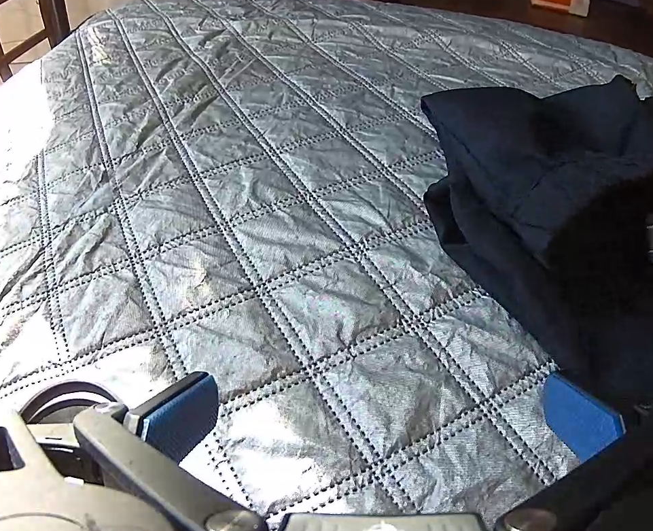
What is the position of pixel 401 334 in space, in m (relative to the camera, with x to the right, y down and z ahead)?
(0.032, 0.030, 0.217)

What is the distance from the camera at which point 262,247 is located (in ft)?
0.838

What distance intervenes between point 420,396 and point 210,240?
0.134 meters

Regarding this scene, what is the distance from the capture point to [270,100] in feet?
1.179

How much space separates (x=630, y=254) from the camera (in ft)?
0.675

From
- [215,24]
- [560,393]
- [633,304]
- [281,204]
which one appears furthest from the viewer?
[215,24]

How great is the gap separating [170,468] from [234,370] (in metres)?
0.128

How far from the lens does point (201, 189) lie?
29.1 cm

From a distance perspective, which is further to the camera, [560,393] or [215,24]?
[215,24]

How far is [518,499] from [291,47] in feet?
1.314

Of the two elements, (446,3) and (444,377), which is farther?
(446,3)

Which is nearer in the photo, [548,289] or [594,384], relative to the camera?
[594,384]

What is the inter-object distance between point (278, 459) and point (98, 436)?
0.105 meters

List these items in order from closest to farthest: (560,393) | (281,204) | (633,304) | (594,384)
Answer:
(560,393) < (594,384) < (633,304) < (281,204)

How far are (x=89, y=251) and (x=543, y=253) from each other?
22.9 centimetres

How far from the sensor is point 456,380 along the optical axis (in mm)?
201

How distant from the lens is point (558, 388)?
0.410 feet

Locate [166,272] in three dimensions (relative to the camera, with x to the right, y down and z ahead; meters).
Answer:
(-0.080, 0.004, 0.244)

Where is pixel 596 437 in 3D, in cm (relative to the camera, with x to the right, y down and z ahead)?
(6.3, 4.2, 10.4)

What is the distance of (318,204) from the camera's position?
27.8 cm

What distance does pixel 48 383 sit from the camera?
20.2 centimetres

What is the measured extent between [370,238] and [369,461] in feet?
0.383

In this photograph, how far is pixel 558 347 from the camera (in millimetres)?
190
